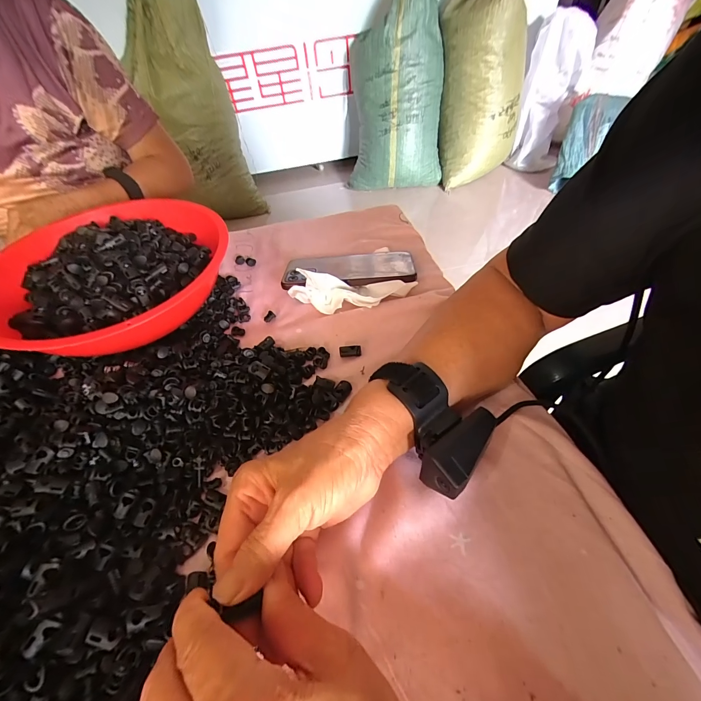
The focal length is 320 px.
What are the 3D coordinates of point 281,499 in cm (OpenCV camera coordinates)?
(-3.8, 8.1, 17.8)

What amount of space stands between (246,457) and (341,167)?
1.841 meters

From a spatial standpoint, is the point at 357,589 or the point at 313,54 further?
the point at 313,54

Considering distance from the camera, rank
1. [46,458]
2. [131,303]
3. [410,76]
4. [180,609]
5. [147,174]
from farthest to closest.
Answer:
[410,76] → [147,174] → [131,303] → [46,458] → [180,609]

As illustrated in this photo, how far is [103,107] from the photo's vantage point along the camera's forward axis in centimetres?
51.3

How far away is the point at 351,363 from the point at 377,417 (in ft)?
0.376

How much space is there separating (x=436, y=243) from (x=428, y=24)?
2.791 ft

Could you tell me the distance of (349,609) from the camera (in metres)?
0.210

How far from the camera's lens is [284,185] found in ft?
5.698

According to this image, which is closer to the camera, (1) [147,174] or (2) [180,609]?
(2) [180,609]

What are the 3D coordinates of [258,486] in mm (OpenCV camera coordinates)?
(-56, 82, 197)

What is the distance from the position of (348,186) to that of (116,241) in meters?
1.534

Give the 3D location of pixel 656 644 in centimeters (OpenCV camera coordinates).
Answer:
(18.0, 17.3, 19.2)

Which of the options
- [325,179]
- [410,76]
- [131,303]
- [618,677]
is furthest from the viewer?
[325,179]

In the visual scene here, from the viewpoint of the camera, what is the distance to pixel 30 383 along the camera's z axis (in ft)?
1.138

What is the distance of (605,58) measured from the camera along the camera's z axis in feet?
4.483

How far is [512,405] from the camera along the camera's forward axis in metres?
0.292

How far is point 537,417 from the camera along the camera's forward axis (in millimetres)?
283

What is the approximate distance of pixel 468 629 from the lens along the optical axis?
204mm

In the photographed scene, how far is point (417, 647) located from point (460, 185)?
5.655ft

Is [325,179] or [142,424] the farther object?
[325,179]

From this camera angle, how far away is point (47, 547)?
8.61 inches

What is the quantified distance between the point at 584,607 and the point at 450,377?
16.4cm
